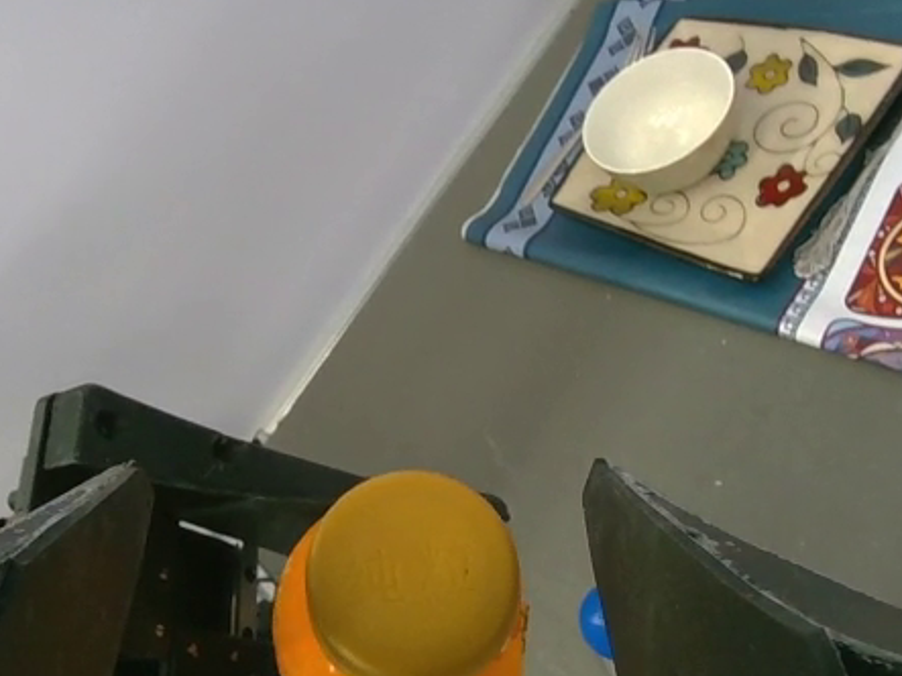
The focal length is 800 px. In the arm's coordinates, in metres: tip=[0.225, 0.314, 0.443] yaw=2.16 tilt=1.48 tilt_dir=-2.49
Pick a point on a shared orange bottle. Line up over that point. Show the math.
Shared orange bottle: pixel (398, 607)
Going straight down, the gripper lands at: (374, 484)
Error right in the image ≈ 0.002 m
Error up in the image ≈ -0.023 m
Image right, in the arm's axes = (cos(yaw), sin(yaw)) = (cos(2.16), sin(2.16)) = (-0.556, 0.831)
Image up, in the arm's axes = (-sin(yaw), cos(yaw)) = (-0.831, -0.556)
Move = error right * image right + error up * image up = 0.002 * (-0.556, 0.831) + (-0.023) * (-0.831, -0.556) = (0.018, 0.014) m
Target = tip + move = (0.225, 0.314) + (0.018, 0.014) = (0.243, 0.328) m
Distance to move = sqrt(0.018^2 + 0.014^2) = 0.023 m
Lined up before the move (within 0.02 m)? 0.023 >= 0.02, so no
